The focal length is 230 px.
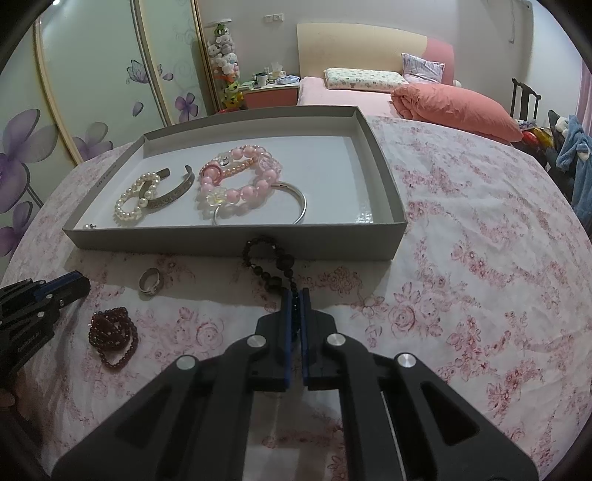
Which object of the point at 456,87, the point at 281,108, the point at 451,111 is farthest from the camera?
the point at 456,87

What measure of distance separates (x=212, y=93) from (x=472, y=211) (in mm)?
2373

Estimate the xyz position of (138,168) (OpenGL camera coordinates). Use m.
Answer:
(-0.229, 0.107, -0.264)

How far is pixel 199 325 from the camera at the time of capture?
12.1 cm

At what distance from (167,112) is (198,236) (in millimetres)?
1635

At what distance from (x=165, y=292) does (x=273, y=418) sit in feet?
0.352

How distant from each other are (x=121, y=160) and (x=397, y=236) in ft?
1.136

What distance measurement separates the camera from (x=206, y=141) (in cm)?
27.2

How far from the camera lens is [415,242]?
0.482 feet

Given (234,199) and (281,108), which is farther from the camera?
(281,108)

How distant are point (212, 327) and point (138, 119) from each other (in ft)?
4.851

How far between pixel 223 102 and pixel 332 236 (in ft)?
7.180

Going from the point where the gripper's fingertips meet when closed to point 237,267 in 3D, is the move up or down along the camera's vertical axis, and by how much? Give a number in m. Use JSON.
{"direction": "up", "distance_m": 0.019}

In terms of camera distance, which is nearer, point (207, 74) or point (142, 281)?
point (142, 281)

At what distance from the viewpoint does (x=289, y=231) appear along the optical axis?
0.120 meters

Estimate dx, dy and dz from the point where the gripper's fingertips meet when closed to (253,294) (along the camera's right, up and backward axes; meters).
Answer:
(-0.026, 0.004, -0.004)

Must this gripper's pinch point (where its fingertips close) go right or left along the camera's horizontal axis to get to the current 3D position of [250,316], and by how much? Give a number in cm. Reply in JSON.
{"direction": "left", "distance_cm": 2.7}

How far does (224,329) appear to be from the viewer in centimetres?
12.0

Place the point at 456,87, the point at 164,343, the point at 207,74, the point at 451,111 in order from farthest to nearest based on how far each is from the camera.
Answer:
the point at 207,74 → the point at 456,87 → the point at 451,111 → the point at 164,343

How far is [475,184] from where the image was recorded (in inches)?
7.33

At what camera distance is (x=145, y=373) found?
10.0 cm

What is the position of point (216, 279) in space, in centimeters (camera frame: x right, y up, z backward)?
(-5.2, -2.5, -14.2)

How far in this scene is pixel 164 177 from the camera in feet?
0.752

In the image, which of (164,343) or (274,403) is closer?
(274,403)

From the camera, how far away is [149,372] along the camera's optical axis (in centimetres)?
10.0

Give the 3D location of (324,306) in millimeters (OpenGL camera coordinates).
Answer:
(17, -37, -124)

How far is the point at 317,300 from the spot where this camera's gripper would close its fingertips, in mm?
12
